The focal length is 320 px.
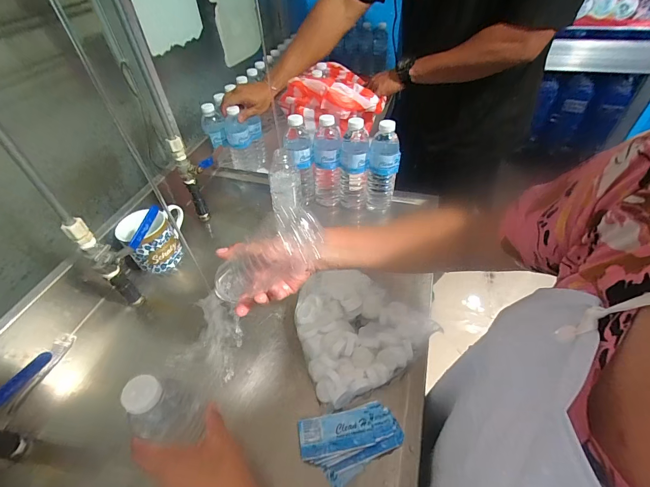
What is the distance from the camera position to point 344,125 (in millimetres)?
776

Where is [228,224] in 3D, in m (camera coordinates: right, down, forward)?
(-0.245, -0.048, 0.811)

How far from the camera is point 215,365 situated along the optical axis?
1.672 ft

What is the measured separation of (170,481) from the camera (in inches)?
12.22

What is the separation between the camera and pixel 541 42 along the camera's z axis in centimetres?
69.4

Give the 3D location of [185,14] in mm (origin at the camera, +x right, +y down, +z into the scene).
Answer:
(-344, -565, 788)

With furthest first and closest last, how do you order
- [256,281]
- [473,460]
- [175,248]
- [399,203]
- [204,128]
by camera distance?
[204,128], [399,203], [175,248], [256,281], [473,460]

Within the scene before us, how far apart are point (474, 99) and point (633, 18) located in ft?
2.478

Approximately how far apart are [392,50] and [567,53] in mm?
641

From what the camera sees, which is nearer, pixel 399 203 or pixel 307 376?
pixel 307 376

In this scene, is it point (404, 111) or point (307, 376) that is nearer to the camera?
point (307, 376)

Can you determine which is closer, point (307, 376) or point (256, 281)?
point (256, 281)

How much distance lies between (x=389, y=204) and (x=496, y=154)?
0.580 metres

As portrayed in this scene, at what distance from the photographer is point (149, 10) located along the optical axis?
786 mm

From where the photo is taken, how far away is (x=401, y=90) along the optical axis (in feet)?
2.783

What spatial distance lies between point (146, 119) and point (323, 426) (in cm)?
73.5

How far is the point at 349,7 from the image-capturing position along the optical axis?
0.784 meters

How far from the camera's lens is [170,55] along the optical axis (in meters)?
0.729

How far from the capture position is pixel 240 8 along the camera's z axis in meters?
1.023

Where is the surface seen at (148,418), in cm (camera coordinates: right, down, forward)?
(-16.6, 16.5, 30.1)

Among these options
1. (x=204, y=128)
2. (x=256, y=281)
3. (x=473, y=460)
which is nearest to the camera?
(x=473, y=460)

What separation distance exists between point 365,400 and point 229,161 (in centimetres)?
72.5

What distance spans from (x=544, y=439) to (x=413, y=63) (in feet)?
2.740
